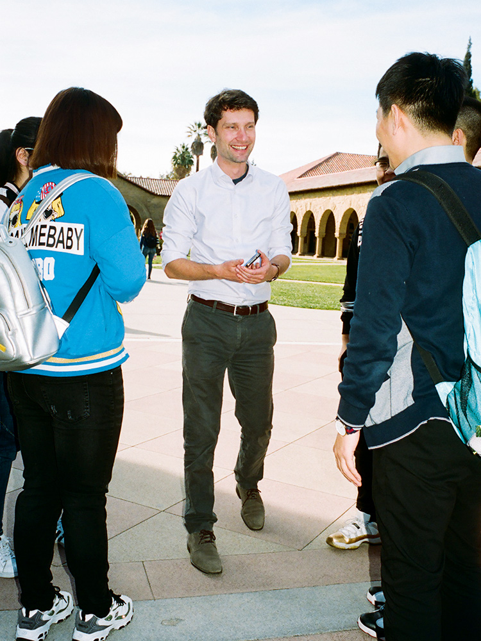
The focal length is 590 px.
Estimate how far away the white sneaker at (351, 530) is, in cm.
349.2
